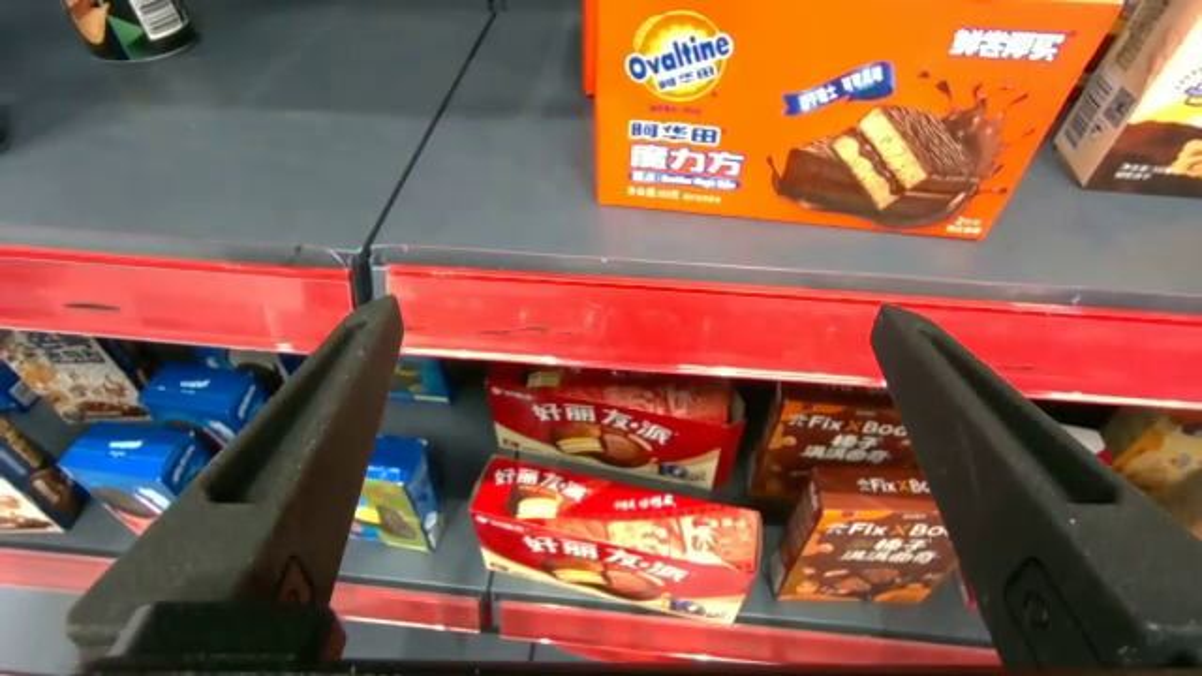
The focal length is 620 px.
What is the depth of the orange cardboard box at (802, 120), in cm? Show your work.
Physical span ≈ 16.9 cm
Edge pixels: (594, 120), (1054, 120)
Apparent span = 1054 - 594 = 460 px
Depth = focal length × physical span / apparent span = 620 × 16.9 / 460 = 22.8 cm
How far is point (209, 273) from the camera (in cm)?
26.8
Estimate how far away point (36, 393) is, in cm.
70.0
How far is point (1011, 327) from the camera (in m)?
0.242
